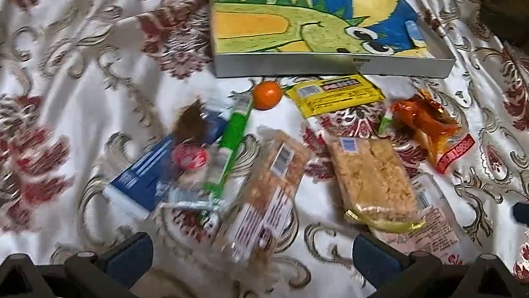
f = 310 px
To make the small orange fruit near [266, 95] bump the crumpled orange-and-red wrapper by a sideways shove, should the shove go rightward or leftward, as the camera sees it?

rightward

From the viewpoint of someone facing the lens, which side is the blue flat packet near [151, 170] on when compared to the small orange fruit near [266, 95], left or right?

right

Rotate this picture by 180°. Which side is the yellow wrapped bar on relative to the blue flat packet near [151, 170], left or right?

left

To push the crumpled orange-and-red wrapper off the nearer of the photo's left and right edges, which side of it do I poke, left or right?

left

